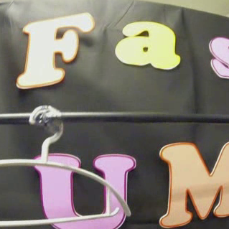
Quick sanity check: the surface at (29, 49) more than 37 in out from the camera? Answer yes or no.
No
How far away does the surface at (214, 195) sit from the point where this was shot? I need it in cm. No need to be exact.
63 cm
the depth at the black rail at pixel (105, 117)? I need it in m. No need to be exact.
0.34 m
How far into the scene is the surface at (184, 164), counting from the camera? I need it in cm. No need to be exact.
64 cm
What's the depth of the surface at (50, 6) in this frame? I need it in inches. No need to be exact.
32 in
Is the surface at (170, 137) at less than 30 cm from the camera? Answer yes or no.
No
